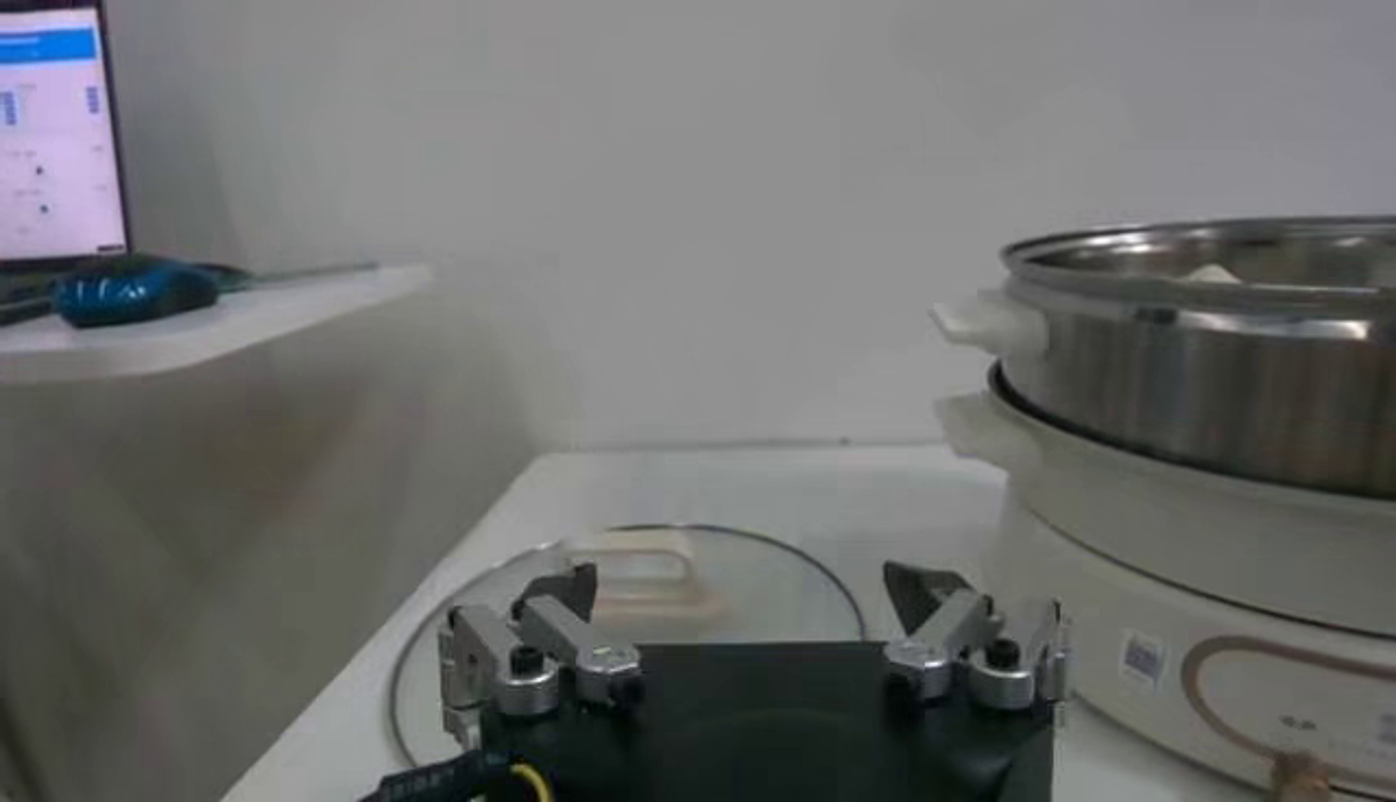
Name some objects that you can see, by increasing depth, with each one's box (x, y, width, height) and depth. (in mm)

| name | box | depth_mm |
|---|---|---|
| stainless steel steamer pot | [934, 218, 462, 281] | 252 |
| white electric cooker | [938, 390, 458, 410] | 280 |
| white shelf | [0, 266, 432, 118] | 344 |
| blue computer mouse | [55, 255, 170, 72] | 401 |
| glass pot lid | [390, 525, 478, 240] | 430 |
| laptop | [0, 0, 129, 277] | 653 |

